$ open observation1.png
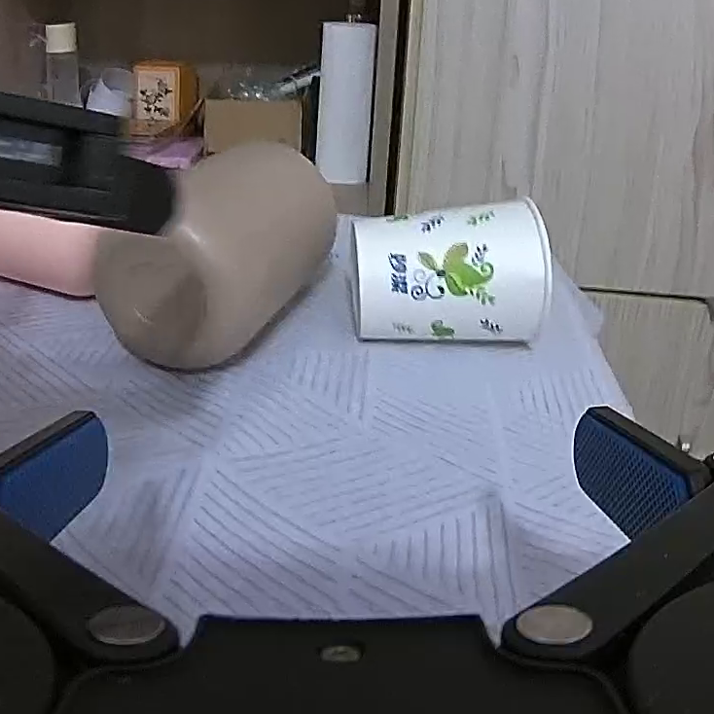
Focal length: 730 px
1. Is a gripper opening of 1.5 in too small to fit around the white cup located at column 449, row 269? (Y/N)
Y
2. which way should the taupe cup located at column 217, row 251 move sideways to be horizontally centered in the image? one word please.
Right
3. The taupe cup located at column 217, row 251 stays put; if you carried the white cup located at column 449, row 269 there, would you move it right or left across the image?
Left
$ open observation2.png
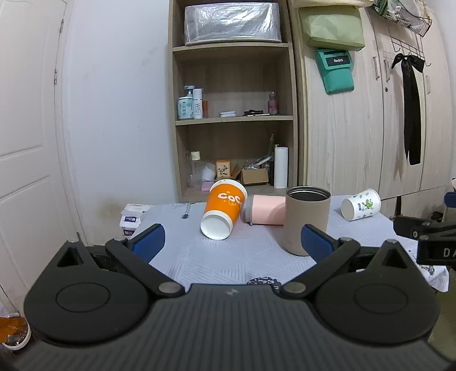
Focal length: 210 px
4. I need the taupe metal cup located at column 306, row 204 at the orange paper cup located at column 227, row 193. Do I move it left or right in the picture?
Left
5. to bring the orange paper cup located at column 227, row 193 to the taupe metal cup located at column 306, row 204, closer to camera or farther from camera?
Closer
